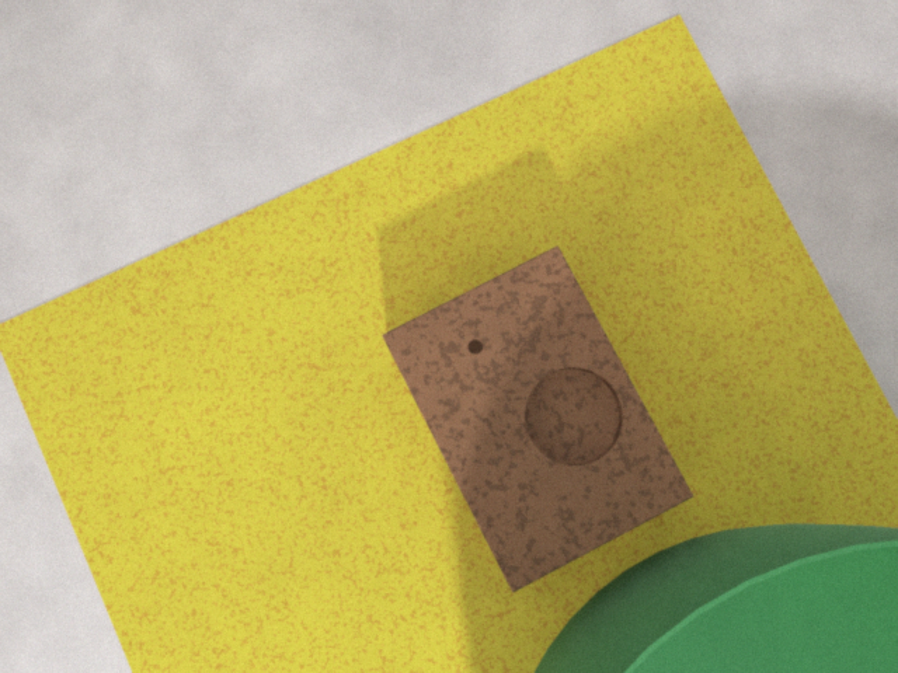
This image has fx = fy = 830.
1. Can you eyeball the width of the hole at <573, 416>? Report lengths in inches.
1.2
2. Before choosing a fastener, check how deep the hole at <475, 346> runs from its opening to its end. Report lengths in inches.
0.2
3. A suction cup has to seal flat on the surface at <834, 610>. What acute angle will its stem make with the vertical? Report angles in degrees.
0
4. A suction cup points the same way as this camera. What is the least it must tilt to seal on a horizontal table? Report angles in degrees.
7
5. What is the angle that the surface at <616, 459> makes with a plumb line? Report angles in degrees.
89
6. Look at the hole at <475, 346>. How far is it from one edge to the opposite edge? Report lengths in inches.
0.2
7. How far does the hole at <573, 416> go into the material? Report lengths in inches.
0.2
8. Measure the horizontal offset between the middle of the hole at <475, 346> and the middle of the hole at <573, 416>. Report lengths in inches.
1.4
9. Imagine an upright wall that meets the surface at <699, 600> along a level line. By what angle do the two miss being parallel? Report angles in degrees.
1
